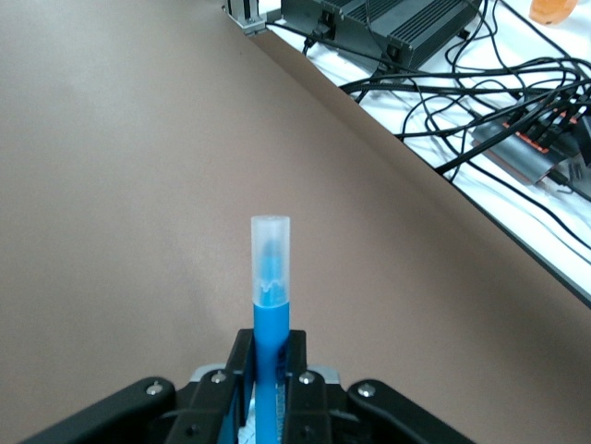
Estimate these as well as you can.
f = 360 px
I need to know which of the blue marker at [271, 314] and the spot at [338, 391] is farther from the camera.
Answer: The blue marker at [271, 314]
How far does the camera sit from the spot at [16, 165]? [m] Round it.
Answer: 0.39 m
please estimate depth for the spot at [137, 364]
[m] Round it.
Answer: 0.28 m
